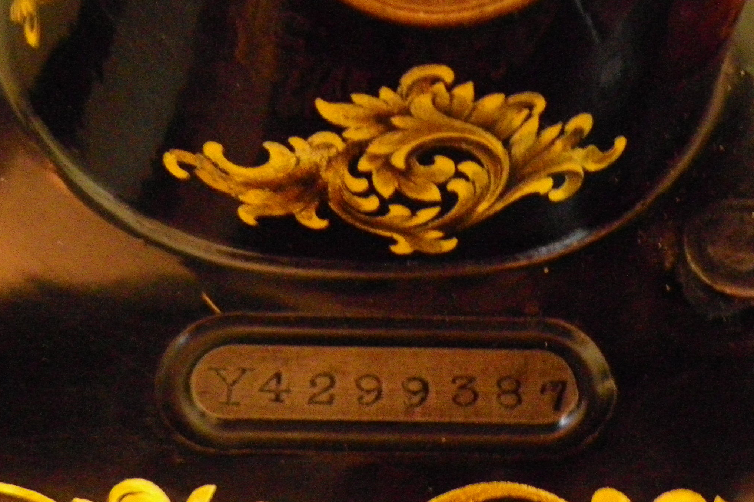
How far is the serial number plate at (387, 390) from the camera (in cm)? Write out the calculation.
Edges: (158, 381), (616, 384)
Actual span ≈ 5.0 cm
Span in the image = sqrt((616 - 158)^2 + (384 - 381)^2) = 458 px
Focal length ≈ 1200 px
Distance from the camera = focal length * actual span / span in the image = 1200 * 5.0 / 458 = 13.1 cm
